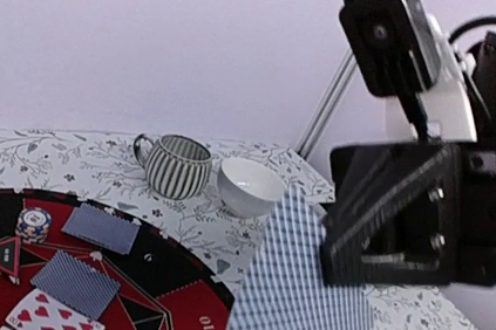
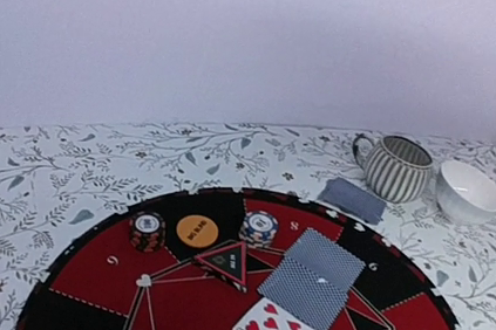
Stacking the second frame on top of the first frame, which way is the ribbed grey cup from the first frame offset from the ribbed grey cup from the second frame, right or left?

left

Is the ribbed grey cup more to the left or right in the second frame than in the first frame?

right

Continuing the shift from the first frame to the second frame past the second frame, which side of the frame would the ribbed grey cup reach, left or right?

right

